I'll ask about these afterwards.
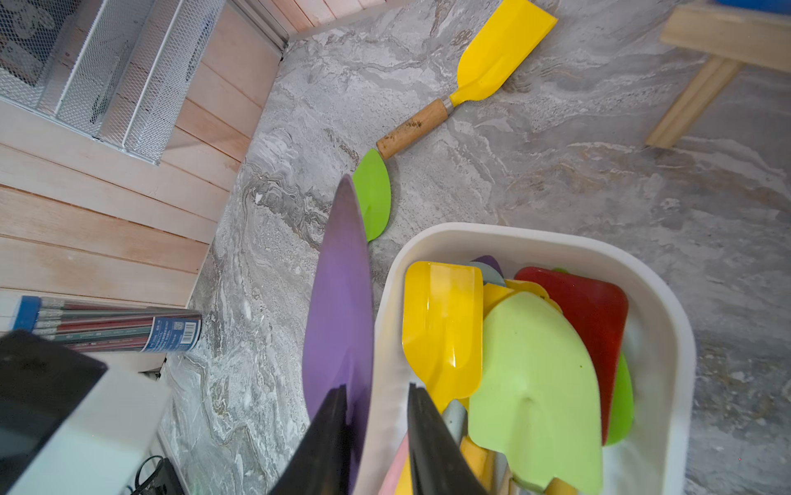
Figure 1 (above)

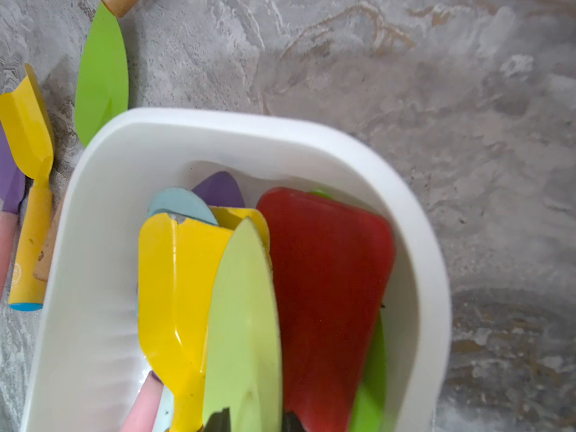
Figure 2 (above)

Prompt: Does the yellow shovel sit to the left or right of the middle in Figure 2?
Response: left

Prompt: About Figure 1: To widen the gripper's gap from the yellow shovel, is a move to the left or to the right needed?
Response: left

